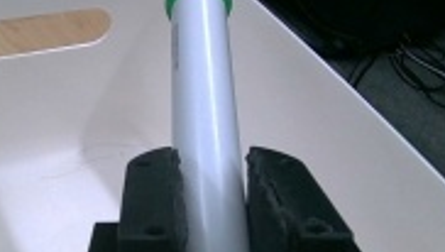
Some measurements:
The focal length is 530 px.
Behind the green-capped marker at (x=206, y=140), at a greater camera distance, sits the point at (x=404, y=130), by 1.611 metres.
Behind the point at (x=277, y=229), at a greater camera distance, sits the point at (x=108, y=182), by 0.272 metres.
Behind the point at (x=218, y=186), at a greater camera distance, sits the point at (x=433, y=42), by 2.060 metres.
Behind the point at (x=312, y=74), at a greater camera distance, sits the point at (x=380, y=111), by 1.494 metres.
The vector from the green-capped marker at (x=206, y=140) to the point at (x=433, y=42) has a length of 2.228 metres.
